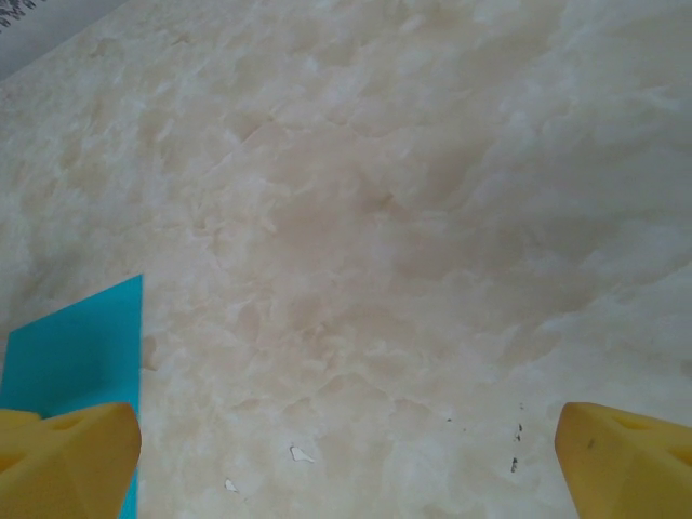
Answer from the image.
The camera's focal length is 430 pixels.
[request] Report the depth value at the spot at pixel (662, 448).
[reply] Somewhere near 70 millimetres.
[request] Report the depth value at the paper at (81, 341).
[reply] Somewhere near 361 millimetres.
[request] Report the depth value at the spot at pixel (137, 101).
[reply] Somewhere near 429 millimetres.
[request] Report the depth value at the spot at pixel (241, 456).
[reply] Somewhere near 255 millimetres.
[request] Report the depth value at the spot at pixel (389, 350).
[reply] Somewhere near 230 millimetres.
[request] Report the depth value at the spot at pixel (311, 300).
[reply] Somewhere near 263 millimetres.
